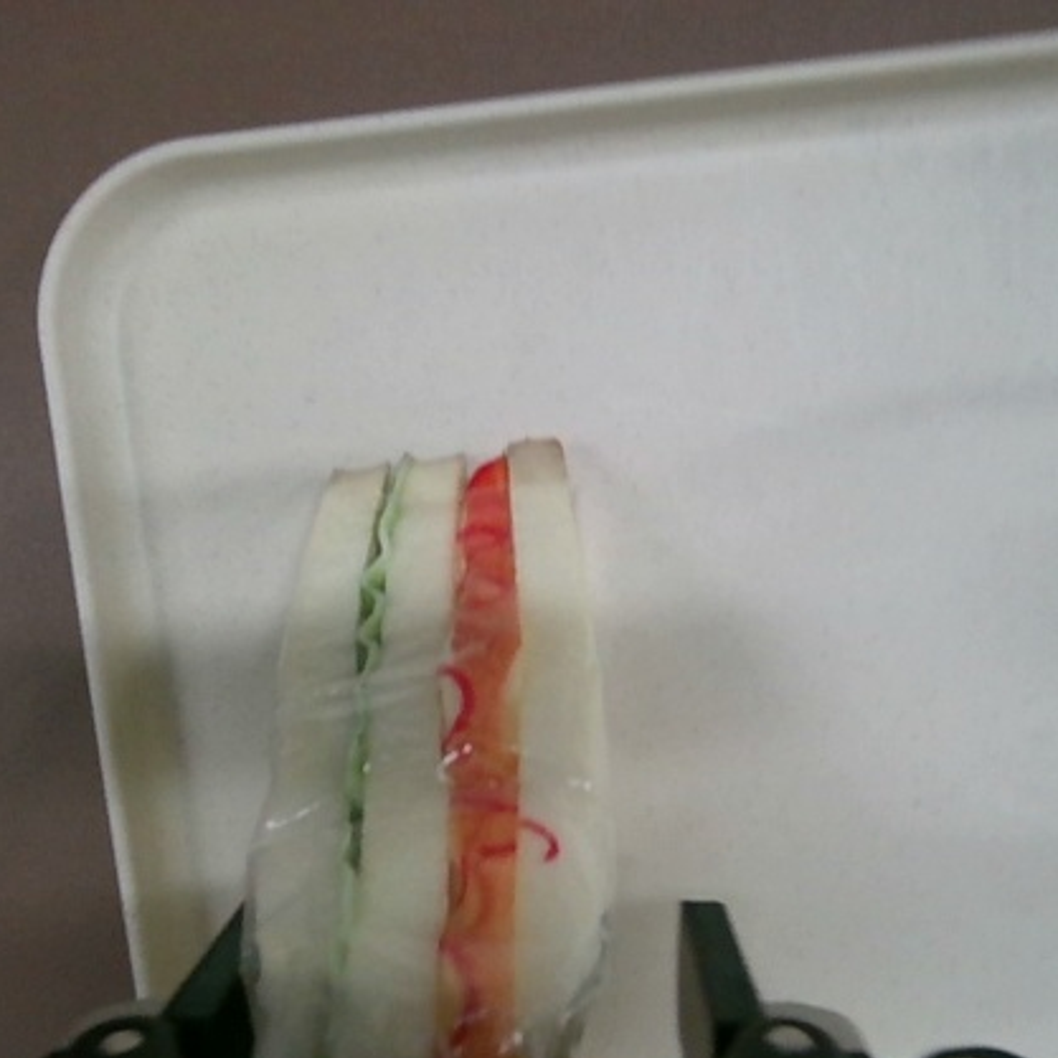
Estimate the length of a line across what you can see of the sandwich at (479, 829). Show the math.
Real span ≈ 5.2 cm
Edge pixels: (260, 825), (612, 832)
Apparent span = √((612 − 260)² + (832 − 825)²) = 352 px
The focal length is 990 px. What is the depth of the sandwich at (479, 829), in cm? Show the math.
Distance from the camera = focal length × real span ÷ apparent span = 990 × 5.2 ÷ 352 = 14.6 cm
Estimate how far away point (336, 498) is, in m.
0.193
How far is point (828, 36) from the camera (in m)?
0.192
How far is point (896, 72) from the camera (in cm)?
18.6
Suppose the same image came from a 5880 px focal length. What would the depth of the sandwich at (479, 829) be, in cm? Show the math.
Distance from the camera = focal length × real span ÷ apparent span = 5880 × 5.2 ÷ 352 = 86.9 cm
